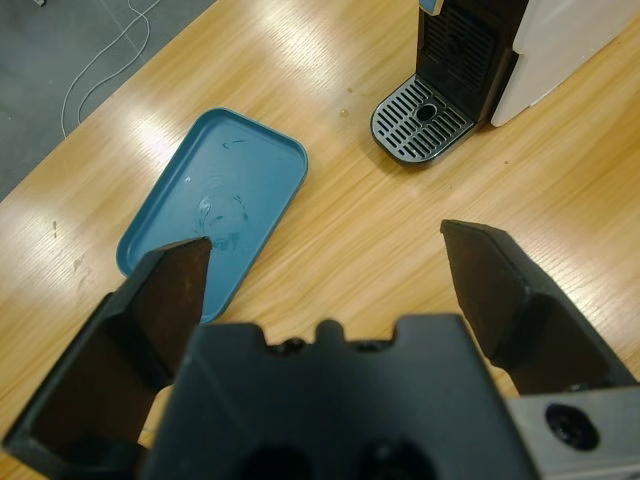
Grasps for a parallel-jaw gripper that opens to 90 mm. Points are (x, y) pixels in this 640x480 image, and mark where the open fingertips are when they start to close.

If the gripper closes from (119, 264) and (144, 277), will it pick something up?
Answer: No

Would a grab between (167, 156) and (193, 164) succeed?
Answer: Yes

